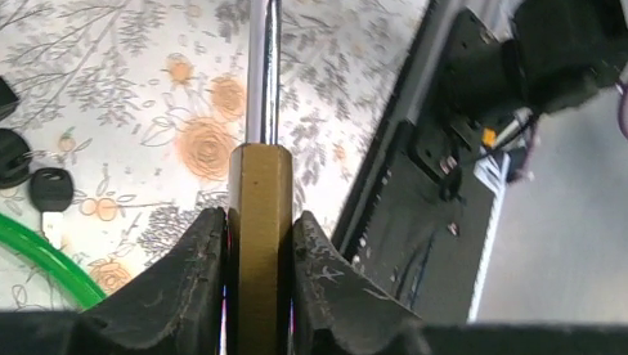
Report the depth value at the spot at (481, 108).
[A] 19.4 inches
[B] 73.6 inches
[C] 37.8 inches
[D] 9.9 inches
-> A
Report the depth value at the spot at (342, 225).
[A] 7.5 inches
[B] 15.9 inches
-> B
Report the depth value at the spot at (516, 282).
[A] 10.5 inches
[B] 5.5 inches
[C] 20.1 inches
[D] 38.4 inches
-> C
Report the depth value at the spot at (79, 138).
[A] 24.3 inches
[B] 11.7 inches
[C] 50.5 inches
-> B
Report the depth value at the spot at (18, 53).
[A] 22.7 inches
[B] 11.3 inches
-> B
